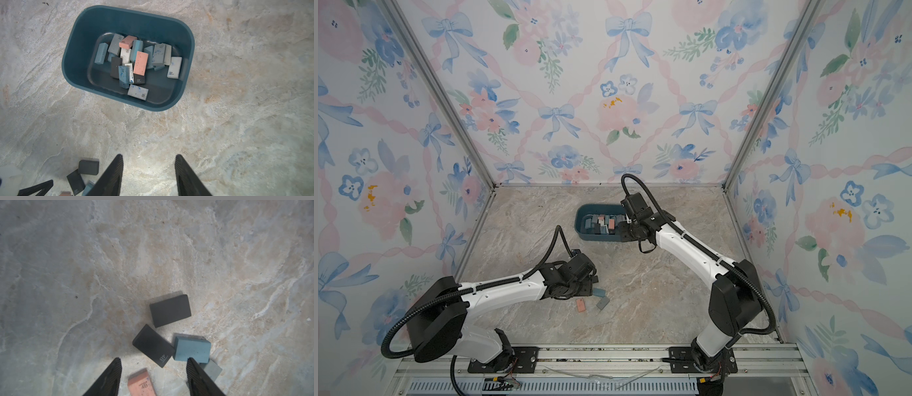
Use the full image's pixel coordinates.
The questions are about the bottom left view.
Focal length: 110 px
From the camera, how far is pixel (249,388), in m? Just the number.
0.16
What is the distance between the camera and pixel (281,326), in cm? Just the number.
17
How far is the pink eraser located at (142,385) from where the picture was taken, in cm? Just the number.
12
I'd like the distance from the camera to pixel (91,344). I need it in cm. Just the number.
12
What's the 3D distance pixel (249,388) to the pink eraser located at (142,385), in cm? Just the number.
17
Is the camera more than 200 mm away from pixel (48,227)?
No.
